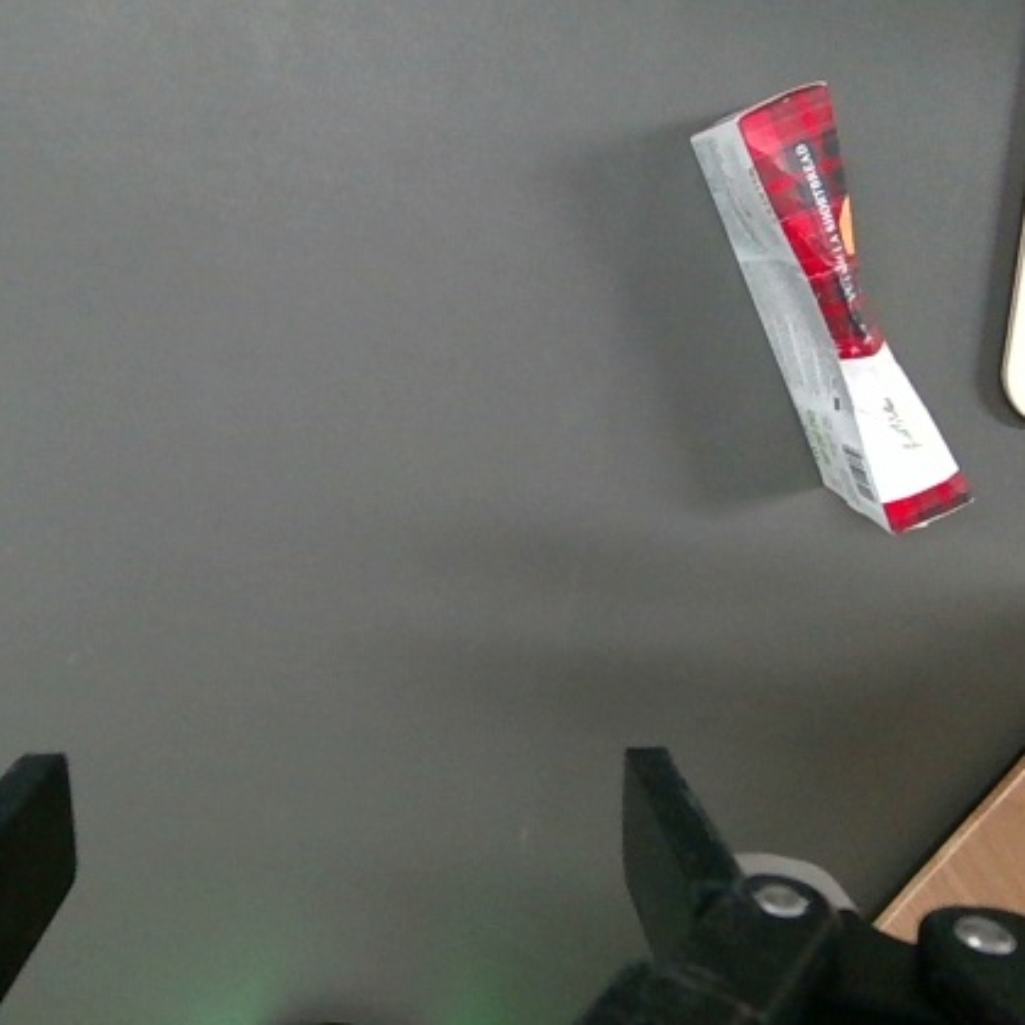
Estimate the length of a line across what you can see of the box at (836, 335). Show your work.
Physical size: about 21.0 cm
Opposite edges: (755, 105), (906, 531)
Size in the image = sqrt((906 - 755)^2 + (531 - 105)^2) = 452 px
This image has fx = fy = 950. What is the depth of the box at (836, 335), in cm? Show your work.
Distance = focal length * physical size / size in the image = 950 * 21.0 / 452 = 44.1 cm
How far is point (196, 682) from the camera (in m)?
0.597
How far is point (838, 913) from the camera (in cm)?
10.4
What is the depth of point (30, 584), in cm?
59.0
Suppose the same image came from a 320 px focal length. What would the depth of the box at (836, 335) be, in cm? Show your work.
Distance = focal length * physical size / size in the image = 320 * 21.0 / 452 = 14.9 cm
